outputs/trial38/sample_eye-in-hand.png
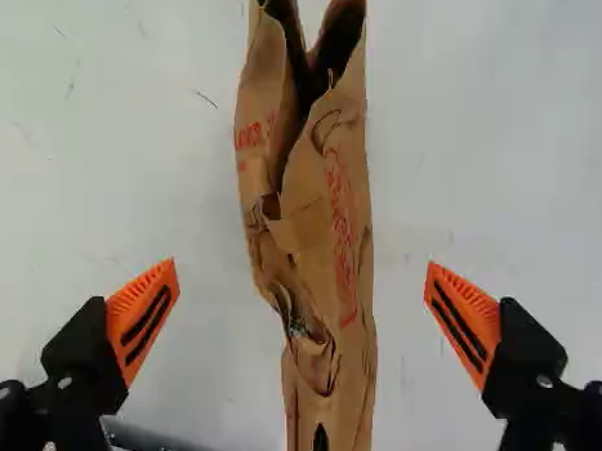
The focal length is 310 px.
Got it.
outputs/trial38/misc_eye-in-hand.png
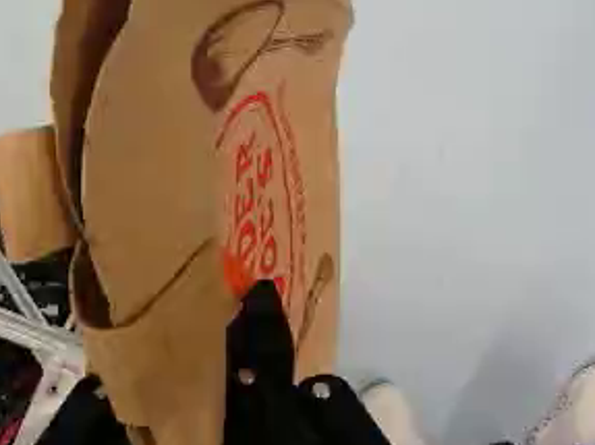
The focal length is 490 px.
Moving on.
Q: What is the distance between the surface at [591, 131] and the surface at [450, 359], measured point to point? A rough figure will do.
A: around 58 cm
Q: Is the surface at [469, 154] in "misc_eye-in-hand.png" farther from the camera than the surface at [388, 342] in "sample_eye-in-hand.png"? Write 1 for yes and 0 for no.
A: 1
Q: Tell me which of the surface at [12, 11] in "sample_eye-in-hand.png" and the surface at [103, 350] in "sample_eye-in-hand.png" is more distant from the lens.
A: the surface at [12, 11] in "sample_eye-in-hand.png"
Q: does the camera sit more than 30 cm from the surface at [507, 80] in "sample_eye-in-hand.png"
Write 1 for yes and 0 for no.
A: 1
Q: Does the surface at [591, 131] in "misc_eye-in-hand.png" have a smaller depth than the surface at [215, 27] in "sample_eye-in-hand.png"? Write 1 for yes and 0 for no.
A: 0
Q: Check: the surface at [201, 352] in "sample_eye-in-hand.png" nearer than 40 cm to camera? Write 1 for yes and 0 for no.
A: 0
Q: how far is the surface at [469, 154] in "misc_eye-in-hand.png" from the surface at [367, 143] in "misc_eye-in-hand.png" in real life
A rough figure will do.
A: around 21 cm
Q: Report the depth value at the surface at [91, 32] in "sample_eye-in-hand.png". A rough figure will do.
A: around 41 cm
